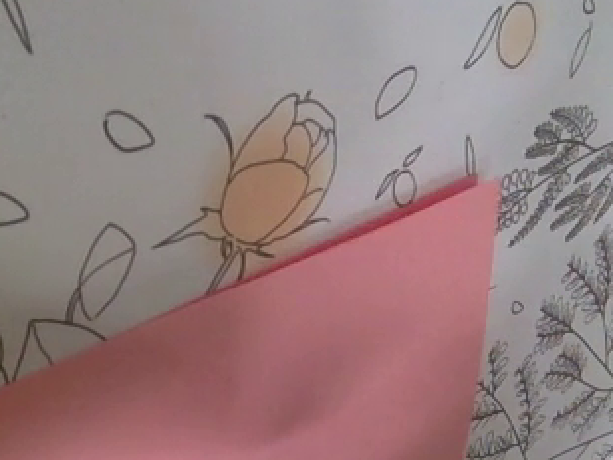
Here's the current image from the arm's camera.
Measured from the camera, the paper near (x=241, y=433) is 10.0 centimeters away.
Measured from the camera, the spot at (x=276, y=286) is 9.7 centimeters away.
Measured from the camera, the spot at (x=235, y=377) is 9.6 centimeters away.
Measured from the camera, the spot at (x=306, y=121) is 9.3 centimeters away.
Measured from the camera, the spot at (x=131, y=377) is 8.4 centimeters away.
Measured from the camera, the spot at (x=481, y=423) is 14.7 centimeters away.
